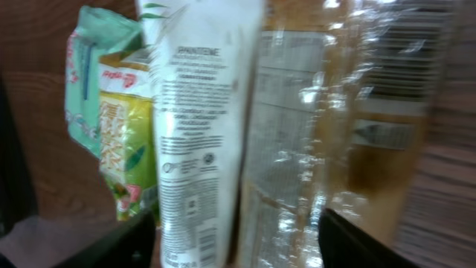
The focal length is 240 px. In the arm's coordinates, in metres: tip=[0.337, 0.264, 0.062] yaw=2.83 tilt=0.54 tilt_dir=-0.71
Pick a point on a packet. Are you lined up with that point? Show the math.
Packet: pixel (106, 33)
Spot straight below the gripper: (268, 187)
Offset right in the picture: about -0.150 m
Offset up in the picture: about 0.090 m
Picture right, in the arm's axes = (cos(yaw), sin(yaw)) = (cos(2.83), sin(2.83)) = (-0.952, 0.307)
Picture up, in the arm's axes = (-sin(yaw), cos(yaw)) = (-0.307, -0.952)
Move = offset right * picture right + offset up * picture up = -0.150 * (-0.952, 0.307) + 0.090 * (-0.307, -0.952) = (0.115, -0.132) m
Goal = tip + move = (0.337, 0.264) + (0.115, -0.132) = (0.452, 0.132) m
Length of the move = sqrt(0.115^2 + (-0.132)^2) = 0.175 m
Lined up (within 0.02 m)? 0.175 >= 0.02, so no
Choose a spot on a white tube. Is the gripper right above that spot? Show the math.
White tube: pixel (202, 39)
Spot straight below the gripper: (268, 187)
Offset right in the picture: about -0.041 m
Offset up in the picture: about 0.075 m
Picture right, in the arm's axes = (cos(yaw), sin(yaw)) = (cos(2.83), sin(2.83)) = (-0.952, 0.307)
Picture up, in the arm's axes = (-sin(yaw), cos(yaw)) = (-0.307, -0.952)
Move = offset right * picture right + offset up * picture up = -0.041 * (-0.952, 0.307) + 0.075 * (-0.307, -0.952) = (0.016, -0.084) m
Goal = tip + move = (0.337, 0.264) + (0.016, -0.084) = (0.353, 0.180) m
Length of the move = sqrt(0.016^2 + (-0.084)^2) = 0.086 m
Lined up (within 0.02 m)? 0.086 >= 0.02, so no
